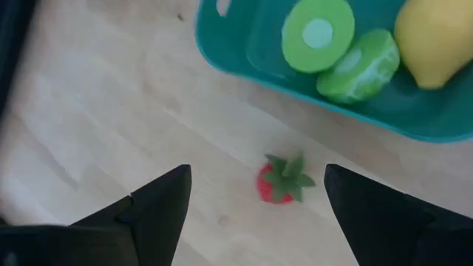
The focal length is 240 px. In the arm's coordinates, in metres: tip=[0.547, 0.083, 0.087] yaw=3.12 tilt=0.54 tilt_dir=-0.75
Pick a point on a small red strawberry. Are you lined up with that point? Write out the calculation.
Small red strawberry: pixel (281, 180)
Where the gripper would land: (288, 164)
Error right in the image ≈ -0.004 m
Error up in the image ≈ -0.011 m
Image right, in the arm's axes = (cos(yaw), sin(yaw)) = (cos(3.12), sin(3.12)) = (-1.000, 0.022)
Image up, in the arm's axes = (-sin(yaw), cos(yaw)) = (-0.022, -1.000)
Move = error right * image right + error up * image up = -0.004 * (-1.000, 0.022) + (-0.011) * (-0.022, -1.000) = (0.004, 0.011) m
Target = tip + move = (0.547, 0.083) + (0.004, 0.011) = (0.551, 0.094) m
Distance to move = sqrt(0.004^2 + 0.011^2) = 0.012 m
Lined up (within 0.02 m)? 0.012 < 0.02, so yes
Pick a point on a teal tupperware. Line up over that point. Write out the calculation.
Teal tupperware: pixel (426, 114)
Where the gripper would land: (288, 164)
Error right in the image ≈ 0.081 m
Error up in the image ≈ 0.032 m
Image right, in the arm's axes = (cos(yaw), sin(yaw)) = (cos(3.12), sin(3.12)) = (-1.000, 0.022)
Image up, in the arm's axes = (-sin(yaw), cos(yaw)) = (-0.022, -1.000)
Move = error right * image right + error up * image up = 0.081 * (-1.000, 0.022) + 0.032 * (-0.022, -1.000) = (-0.082, -0.030) m
Target = tip + move = (0.547, 0.083) + (-0.082, -0.030) = (0.465, 0.053) m
Distance to move = sqrt((-0.082)^2 + (-0.030)^2) = 0.087 m
Lined up already (within 0.02 m)? 0.087 >= 0.02, so no
